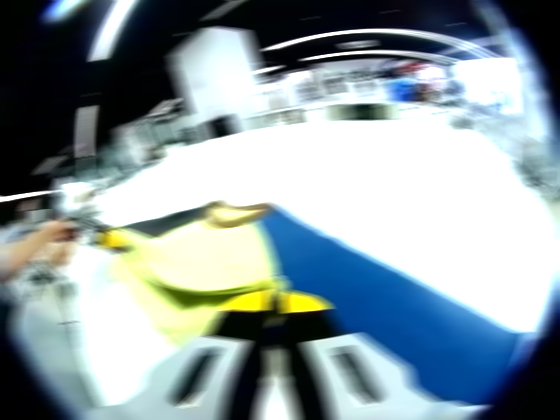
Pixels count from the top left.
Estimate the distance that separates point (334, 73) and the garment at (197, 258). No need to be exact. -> 714 cm
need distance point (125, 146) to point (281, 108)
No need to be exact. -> 487 cm
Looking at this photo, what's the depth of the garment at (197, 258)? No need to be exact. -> 25 cm
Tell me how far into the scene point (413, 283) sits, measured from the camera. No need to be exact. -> 14 cm
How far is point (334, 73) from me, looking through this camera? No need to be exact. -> 497 cm
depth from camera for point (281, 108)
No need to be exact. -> 225 cm
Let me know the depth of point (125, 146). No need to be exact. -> 390 cm
